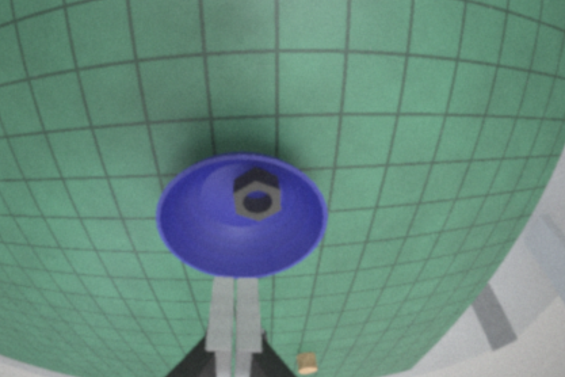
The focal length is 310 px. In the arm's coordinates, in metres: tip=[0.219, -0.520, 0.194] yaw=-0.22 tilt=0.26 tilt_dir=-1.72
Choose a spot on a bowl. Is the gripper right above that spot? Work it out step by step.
Bowl: at (229, 236)
Going straight down, the gripper lands at: (236, 155)
Gap right in the image ≈ -0.004 m
Gap up in the image ≈ -0.086 m
Image right, in the arm's axes = (cos(yaw), sin(yaw)) = (cos(-0.22), sin(-0.22)) = (0.976, -0.218)
Image up, in the arm's axes = (-sin(yaw), cos(yaw)) = (0.218, 0.976)
Move = gap right × image right + gap up × image up = -0.004 × (0.976, -0.218) + (-0.086) × (0.218, 0.976) = (-0.023, -0.083) m
Target = tip + move = (0.219, -0.520) + (-0.023, -0.083) = (0.196, -0.603) m
Distance to move = √((-0.023)² + (-0.083)²) = 0.086 m
Lined up (within 0.02 m)? 0.086 ≥ 0.02, so no
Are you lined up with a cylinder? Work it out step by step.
Cylinder: at (306, 362)
Going straight down, the gripper lands at: (236, 155)
Gap right in the image ≈ 0.113 m
Gap up in the image ≈ -0.369 m
Image right, in the arm's axes = (cos(yaw), sin(yaw)) = (cos(-0.22), sin(-0.22)) = (0.976, -0.218)
Image up, in the arm's axes = (-sin(yaw), cos(yaw)) = (0.218, 0.976)
Move = gap right × image right + gap up × image up = 0.113 × (0.976, -0.218) + (-0.369) × (0.218, 0.976) = (0.030, -0.385) m
Target = tip + move = (0.219, -0.520) + (0.030, -0.385) = (0.249, -0.905) m
Distance to move = √(0.030² + (-0.385)²) = 0.386 m
Lined up (within 0.02 m)? 0.386 ≥ 0.02, so no
